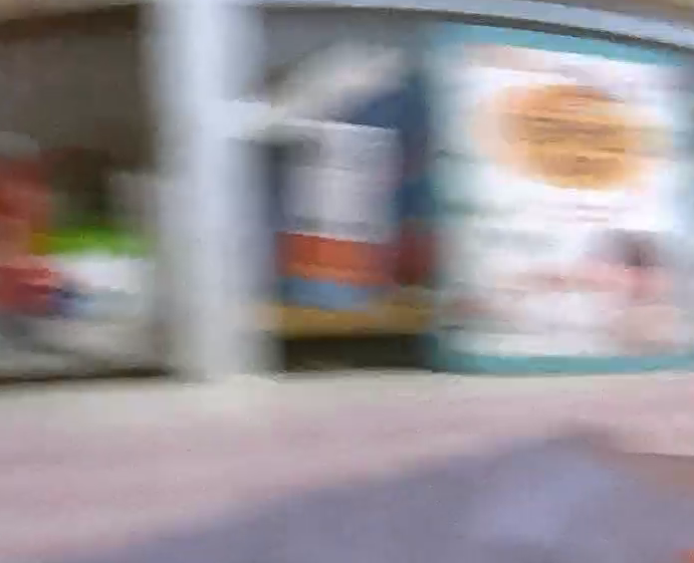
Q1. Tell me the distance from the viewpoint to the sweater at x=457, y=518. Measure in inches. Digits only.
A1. 14.0

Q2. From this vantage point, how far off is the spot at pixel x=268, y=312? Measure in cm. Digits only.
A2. 57.9

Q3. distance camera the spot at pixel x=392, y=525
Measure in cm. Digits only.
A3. 34.8

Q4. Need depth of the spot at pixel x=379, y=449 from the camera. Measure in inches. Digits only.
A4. 17.2

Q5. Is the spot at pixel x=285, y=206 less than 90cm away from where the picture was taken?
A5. yes

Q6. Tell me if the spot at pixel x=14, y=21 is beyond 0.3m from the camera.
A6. yes

